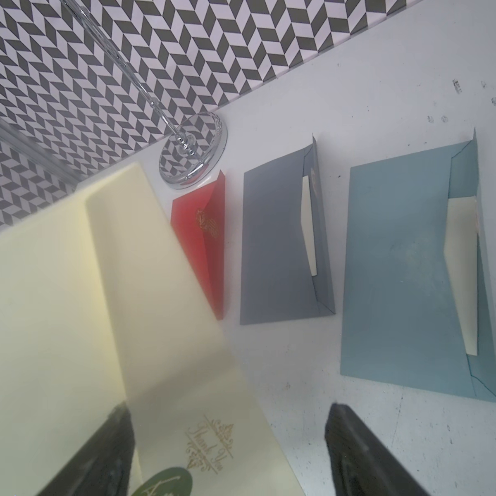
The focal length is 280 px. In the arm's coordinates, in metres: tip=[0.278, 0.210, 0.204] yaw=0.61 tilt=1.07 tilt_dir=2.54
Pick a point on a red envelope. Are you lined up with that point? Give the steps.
Red envelope: at (198, 209)
Where the gripper would land if lowered vertically: (341, 420)
Error right in the picture ≈ -0.143 m
Error up in the picture ≈ 0.258 m
Picture right, in the arm's axes = (cos(yaw), sin(yaw)) = (cos(0.61), sin(0.61)) = (0.820, 0.573)
Picture up, in the arm's axes = (-sin(yaw), cos(yaw)) = (-0.573, 0.820)
Move = error right · picture right + error up · picture up = -0.143 · (0.820, 0.573) + 0.258 · (-0.573, 0.820) = (-0.265, 0.130) m
Target = tip + move = (0.278, 0.210) + (-0.265, 0.130) = (0.013, 0.340) m
Length of the move = √((-0.265)² + 0.130²) = 0.295 m
Lined up (within 0.02 m)? 0.295 ≥ 0.02, so no
